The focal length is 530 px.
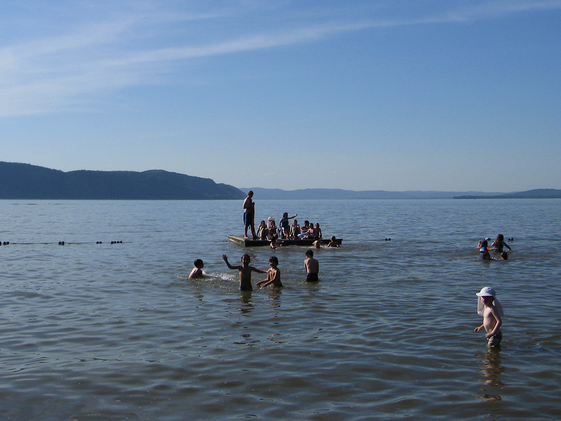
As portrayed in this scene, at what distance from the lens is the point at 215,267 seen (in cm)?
2238

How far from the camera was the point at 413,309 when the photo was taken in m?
13.8

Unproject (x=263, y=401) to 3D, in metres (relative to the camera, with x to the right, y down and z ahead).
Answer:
(-0.25, 2.75, 7.75)

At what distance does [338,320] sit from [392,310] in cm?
178

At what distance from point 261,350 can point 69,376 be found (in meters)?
3.43

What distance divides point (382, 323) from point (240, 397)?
17.3 feet

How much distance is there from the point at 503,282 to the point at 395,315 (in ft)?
24.3

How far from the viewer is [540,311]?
13826 mm

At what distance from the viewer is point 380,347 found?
10.3 metres

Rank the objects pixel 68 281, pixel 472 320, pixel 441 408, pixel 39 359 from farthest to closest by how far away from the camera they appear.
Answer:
pixel 68 281
pixel 472 320
pixel 39 359
pixel 441 408

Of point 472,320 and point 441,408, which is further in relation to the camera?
point 472,320

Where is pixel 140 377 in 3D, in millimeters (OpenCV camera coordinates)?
(-2244, 2687, 8530)

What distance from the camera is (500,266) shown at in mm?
23074

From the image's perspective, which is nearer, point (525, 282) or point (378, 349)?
point (378, 349)

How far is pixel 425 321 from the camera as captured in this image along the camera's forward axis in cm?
1252

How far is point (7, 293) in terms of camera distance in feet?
51.9

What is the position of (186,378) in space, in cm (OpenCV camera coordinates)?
(-151, 269, 856)

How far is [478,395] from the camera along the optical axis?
8.04 metres

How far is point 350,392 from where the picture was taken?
26.6 feet

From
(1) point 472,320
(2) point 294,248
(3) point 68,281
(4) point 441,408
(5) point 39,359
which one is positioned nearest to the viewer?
(4) point 441,408

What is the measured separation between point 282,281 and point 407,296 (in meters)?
4.50

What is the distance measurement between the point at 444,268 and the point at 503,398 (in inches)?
587

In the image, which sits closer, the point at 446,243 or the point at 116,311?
the point at 116,311
